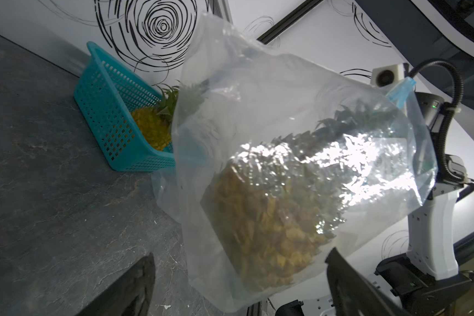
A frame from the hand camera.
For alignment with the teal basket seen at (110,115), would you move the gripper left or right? left
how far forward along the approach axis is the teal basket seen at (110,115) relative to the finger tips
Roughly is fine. 29 cm
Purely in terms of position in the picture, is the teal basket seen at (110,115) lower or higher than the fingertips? higher
